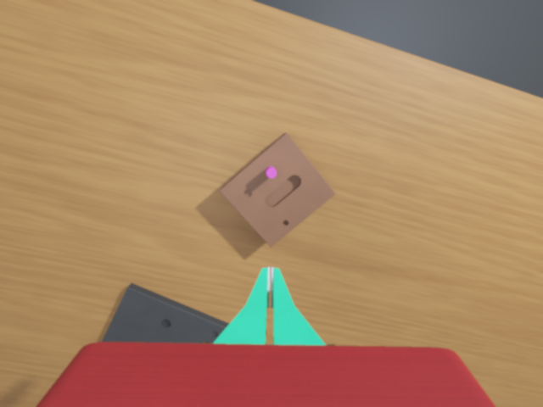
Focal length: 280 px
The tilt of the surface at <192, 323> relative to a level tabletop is 0°.
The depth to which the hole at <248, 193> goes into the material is 4 mm.
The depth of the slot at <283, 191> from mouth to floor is 9 mm.
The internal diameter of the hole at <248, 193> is 10 mm.
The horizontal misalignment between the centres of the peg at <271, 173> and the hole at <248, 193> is 37 mm.
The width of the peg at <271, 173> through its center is 11 mm.
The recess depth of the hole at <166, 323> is 6 mm.
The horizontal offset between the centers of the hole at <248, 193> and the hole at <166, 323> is 217 mm.
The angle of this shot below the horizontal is 77°.
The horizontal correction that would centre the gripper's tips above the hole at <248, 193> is 15 mm.
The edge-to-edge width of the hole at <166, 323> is 13 mm.
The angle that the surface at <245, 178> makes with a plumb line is 90°.
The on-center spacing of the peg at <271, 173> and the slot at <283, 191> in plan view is 29 mm.
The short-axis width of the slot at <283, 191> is 17 mm.
